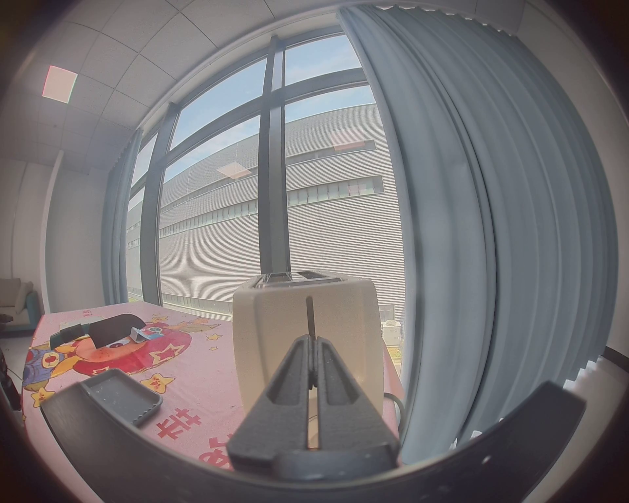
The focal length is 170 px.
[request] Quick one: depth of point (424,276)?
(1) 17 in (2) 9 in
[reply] (1) 17 in
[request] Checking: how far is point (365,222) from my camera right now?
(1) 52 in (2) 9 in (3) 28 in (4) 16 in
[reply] (3) 28 in
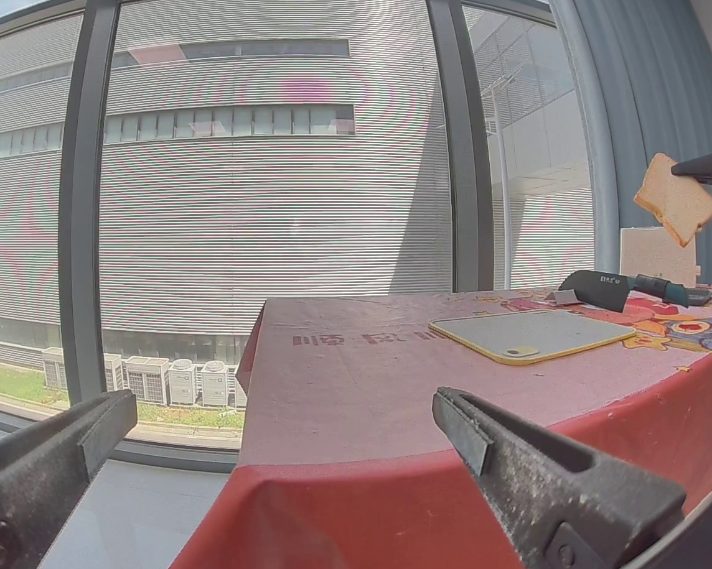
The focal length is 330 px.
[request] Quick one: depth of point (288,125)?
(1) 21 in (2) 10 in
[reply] (1) 21 in
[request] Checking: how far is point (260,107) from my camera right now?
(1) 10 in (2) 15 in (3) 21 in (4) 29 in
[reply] (3) 21 in
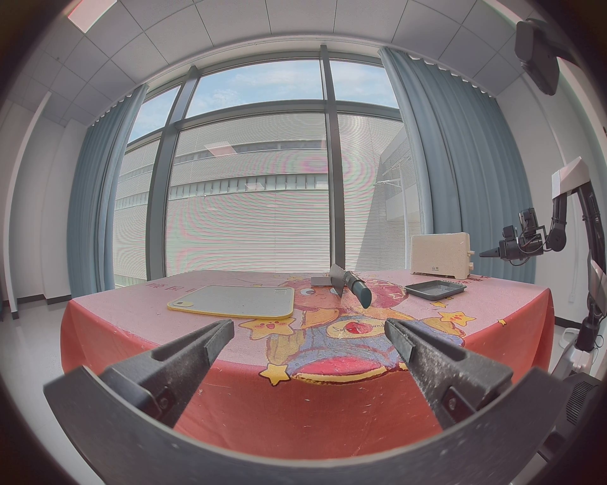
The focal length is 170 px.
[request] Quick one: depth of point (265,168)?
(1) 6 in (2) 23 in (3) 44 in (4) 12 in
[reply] (3) 44 in
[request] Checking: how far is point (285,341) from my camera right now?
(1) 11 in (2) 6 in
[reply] (2) 6 in
